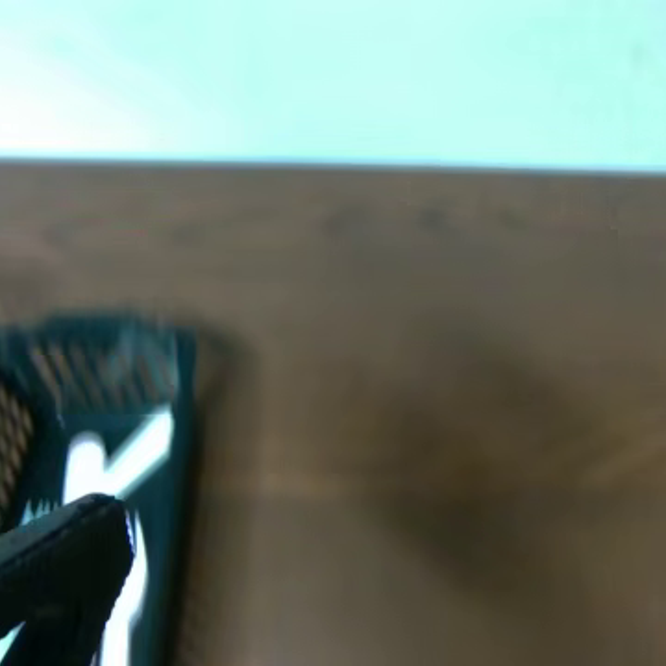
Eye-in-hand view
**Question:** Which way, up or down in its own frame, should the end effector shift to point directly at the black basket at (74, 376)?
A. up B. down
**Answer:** B. down

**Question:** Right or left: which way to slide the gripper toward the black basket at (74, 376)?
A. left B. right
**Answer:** A. left

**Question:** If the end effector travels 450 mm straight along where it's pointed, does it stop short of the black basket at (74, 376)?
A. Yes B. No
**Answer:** B. No

